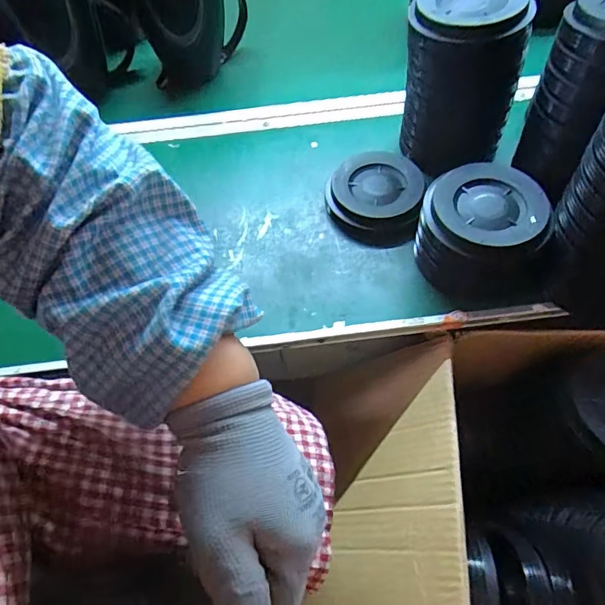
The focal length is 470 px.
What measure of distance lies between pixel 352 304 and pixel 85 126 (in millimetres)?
321

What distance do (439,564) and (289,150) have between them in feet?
1.67

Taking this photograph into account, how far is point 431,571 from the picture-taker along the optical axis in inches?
16.48

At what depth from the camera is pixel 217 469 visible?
8.81 inches

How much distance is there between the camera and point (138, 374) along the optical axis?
229 mm

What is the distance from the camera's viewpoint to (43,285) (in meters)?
0.23

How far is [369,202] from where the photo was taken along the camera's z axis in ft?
1.86

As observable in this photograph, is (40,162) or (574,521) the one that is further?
(574,521)

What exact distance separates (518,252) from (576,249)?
5.6 cm

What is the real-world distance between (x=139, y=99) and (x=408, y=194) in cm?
47.2

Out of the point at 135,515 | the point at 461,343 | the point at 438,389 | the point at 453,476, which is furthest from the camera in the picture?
the point at 461,343

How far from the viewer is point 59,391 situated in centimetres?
38.2

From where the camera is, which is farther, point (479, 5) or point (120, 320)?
point (479, 5)

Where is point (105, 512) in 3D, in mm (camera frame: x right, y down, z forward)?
(-130, 138, 311)

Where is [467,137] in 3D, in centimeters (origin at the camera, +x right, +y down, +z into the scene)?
(20.7, -20.7, 59.1)

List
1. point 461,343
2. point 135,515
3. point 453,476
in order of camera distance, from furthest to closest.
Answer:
point 461,343 > point 453,476 > point 135,515

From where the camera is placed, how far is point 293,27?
1.17 meters

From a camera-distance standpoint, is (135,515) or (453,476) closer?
(135,515)

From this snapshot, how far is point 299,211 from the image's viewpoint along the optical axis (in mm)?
590

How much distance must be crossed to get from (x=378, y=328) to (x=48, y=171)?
0.35 metres

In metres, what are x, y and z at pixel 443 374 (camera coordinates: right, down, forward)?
(0.147, 0.075, 0.492)

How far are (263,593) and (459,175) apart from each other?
1.387 ft

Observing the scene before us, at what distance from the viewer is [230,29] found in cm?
74.4
